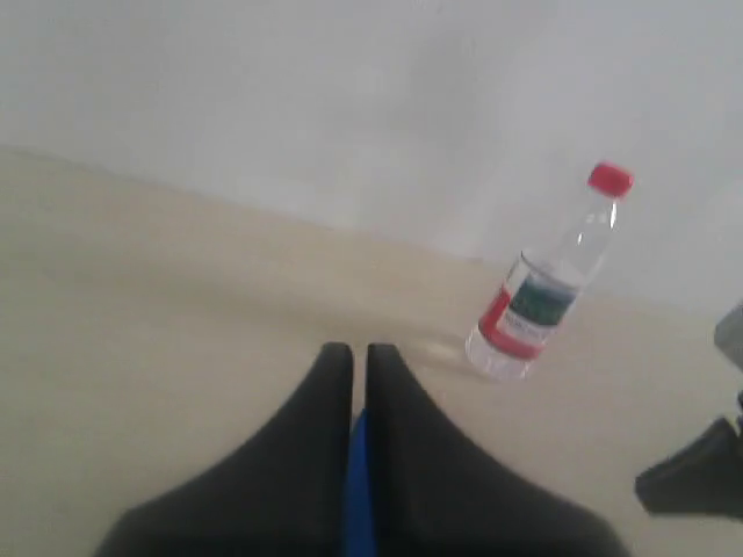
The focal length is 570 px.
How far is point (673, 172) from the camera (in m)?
0.69
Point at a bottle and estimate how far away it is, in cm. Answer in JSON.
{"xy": [548, 277], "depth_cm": 49.0}
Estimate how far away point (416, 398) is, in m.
0.09
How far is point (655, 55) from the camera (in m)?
0.60
